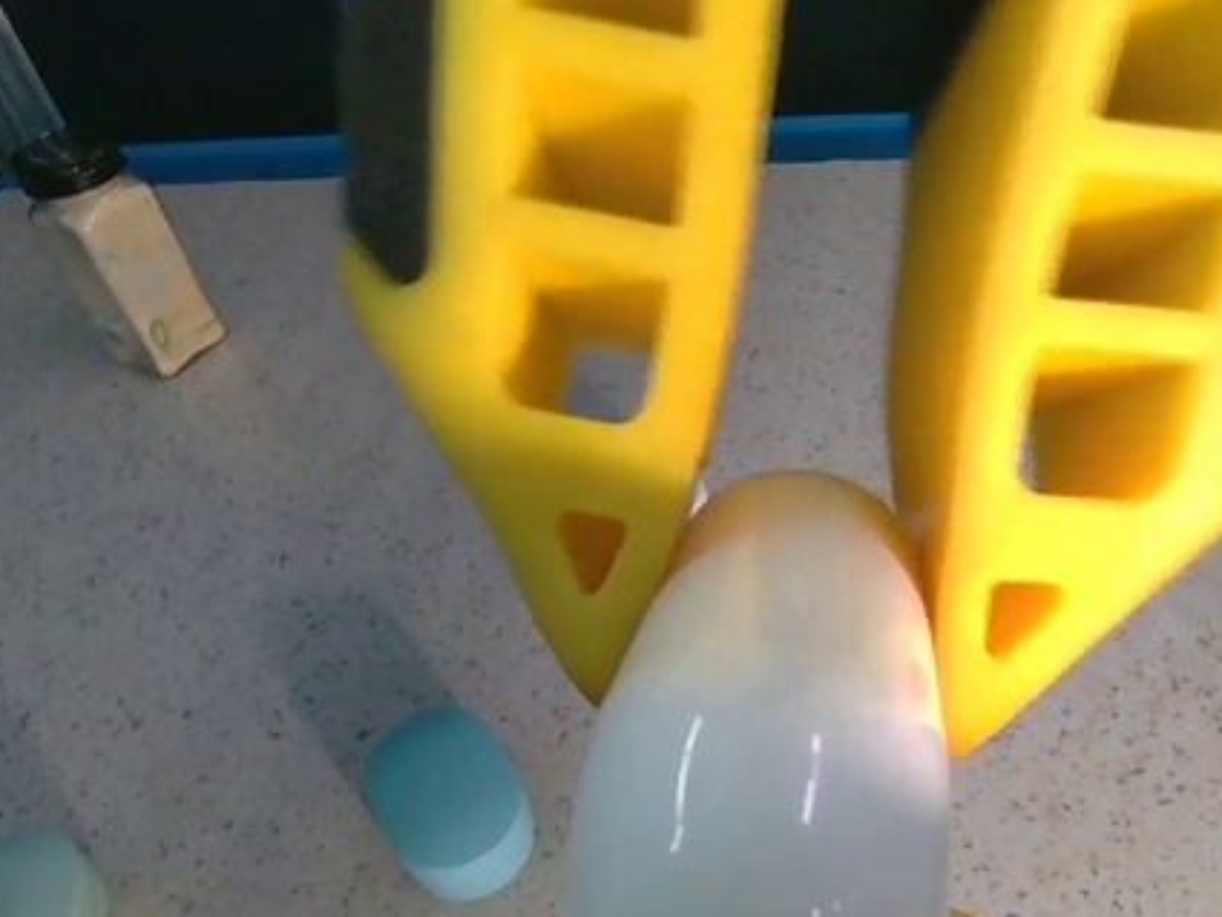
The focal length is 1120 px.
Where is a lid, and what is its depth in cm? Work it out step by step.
Pixel: (64, 162)
Endpoints: (14, 179), (115, 145)
Size in the image = sqrt((115 - 14)^2 + (179 - 145)^2) = 107 px
Actual size: about 4.3 cm
Distance = focal length * actual size / size in the image = 1120 * 4.3 / 107 = 45.0 cm
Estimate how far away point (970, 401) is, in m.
0.072
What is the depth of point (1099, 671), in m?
0.354
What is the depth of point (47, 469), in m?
0.493
